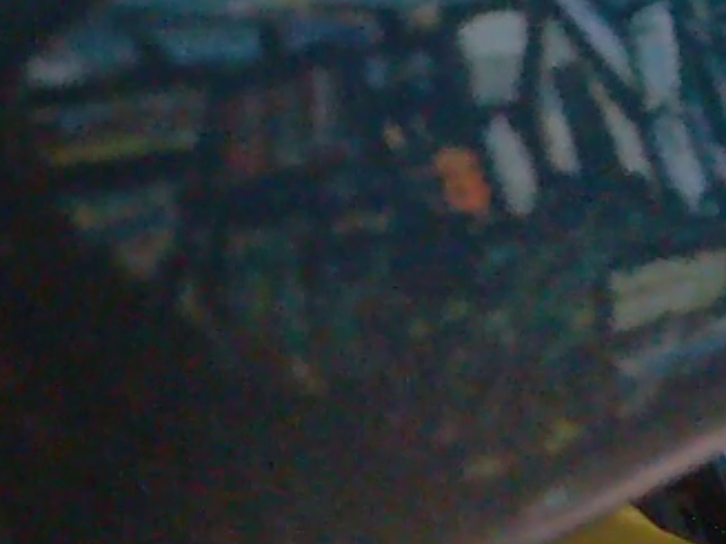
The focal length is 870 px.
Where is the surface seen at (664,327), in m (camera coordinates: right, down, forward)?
(0.020, 0.004, 0.063)

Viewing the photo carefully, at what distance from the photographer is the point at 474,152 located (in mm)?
59

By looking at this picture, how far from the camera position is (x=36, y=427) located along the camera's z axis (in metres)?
0.045

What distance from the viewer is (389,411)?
0.176 feet

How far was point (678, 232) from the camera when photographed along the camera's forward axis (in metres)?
0.064

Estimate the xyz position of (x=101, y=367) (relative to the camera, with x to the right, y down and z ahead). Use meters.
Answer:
(-0.014, 0.005, 0.047)

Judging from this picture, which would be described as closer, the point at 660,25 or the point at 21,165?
the point at 21,165

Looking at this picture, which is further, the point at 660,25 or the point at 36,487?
the point at 660,25

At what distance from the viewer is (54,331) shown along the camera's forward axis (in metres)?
0.046

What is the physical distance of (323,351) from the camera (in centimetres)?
5.3

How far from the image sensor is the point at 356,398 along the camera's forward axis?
0.053 m

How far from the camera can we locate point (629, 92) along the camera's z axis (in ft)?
0.213

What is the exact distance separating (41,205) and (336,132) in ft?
0.063

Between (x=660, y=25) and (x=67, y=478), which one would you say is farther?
(x=660, y=25)

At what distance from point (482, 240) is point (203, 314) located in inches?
0.77

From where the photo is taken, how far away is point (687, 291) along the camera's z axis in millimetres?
64

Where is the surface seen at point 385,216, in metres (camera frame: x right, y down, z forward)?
(0.001, -0.004, 0.056)

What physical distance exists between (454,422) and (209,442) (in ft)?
0.051

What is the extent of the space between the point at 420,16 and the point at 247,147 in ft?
0.053

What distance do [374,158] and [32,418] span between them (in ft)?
0.086
